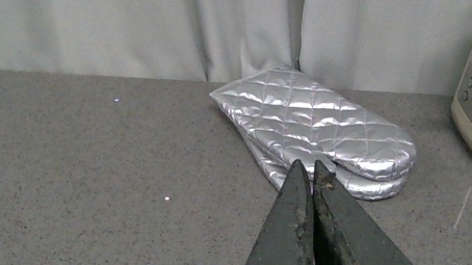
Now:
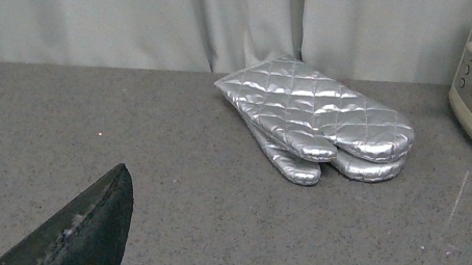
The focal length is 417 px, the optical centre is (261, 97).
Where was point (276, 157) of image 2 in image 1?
[272, 173]
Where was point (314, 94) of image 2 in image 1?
[312, 106]
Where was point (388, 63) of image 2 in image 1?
[388, 74]
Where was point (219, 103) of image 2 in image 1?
[215, 114]
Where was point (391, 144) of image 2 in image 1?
[392, 162]
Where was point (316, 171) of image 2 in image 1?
hidden
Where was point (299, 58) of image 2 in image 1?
[298, 68]
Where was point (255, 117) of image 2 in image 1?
[251, 131]
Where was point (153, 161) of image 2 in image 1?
[145, 177]
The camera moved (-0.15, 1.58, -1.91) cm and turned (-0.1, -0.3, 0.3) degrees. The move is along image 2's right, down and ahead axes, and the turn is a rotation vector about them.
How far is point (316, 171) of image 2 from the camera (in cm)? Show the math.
In image 1: hidden, so can't triangulate
Depth by eye ≈ 48.3 cm
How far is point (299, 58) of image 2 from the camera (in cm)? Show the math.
In image 1: (298, 68)
Lens distortion: small
With the camera's turn undone = (298, 68) rotated by (0.1, 0.3, -0.3) degrees = (300, 67)
Parallax in y = 67 - 58 = 9 px, too small to triangulate
Depth by eye ≈ 68.6 cm
